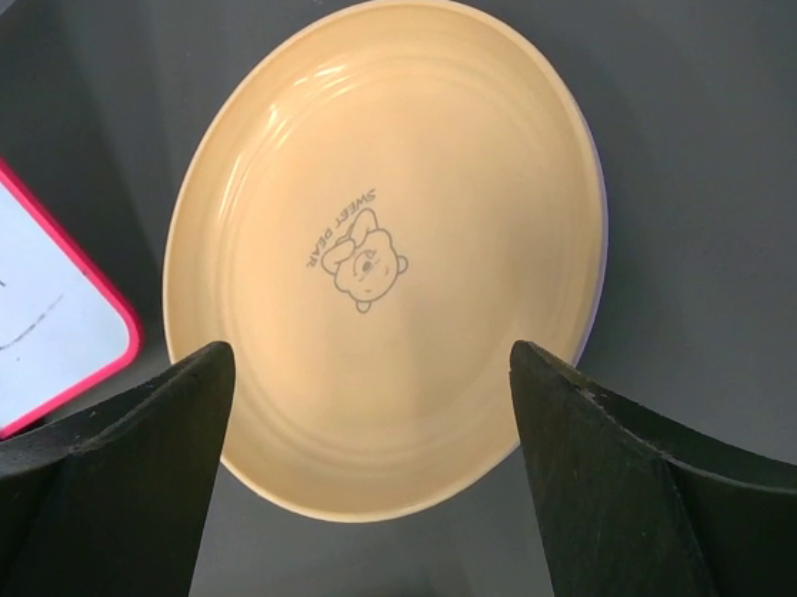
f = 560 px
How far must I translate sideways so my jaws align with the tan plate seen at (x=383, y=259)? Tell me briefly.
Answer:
3 millimeters to the right.
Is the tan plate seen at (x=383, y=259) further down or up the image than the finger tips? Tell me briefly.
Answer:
In the image, the tan plate seen at (x=383, y=259) appears further up.
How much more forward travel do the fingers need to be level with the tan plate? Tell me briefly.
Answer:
73 millimeters from the fingertips.
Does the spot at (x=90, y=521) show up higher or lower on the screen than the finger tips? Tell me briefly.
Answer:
The spot at (x=90, y=521) is lower in the frame.
